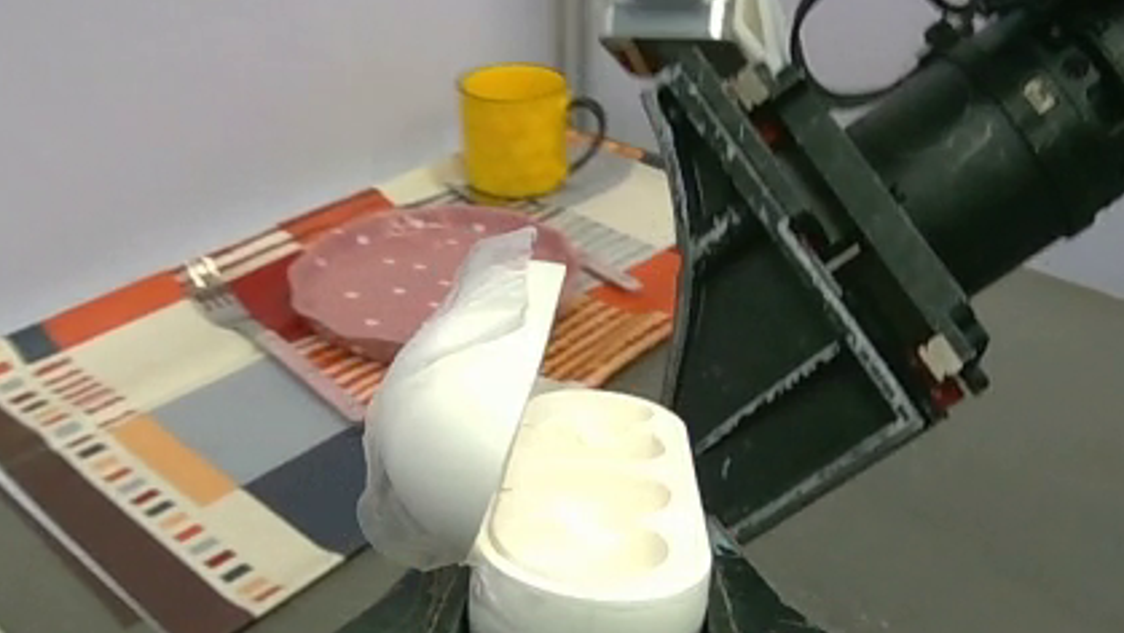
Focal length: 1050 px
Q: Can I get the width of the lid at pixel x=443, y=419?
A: 14 millimetres.
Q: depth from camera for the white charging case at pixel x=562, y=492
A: 115 millimetres.
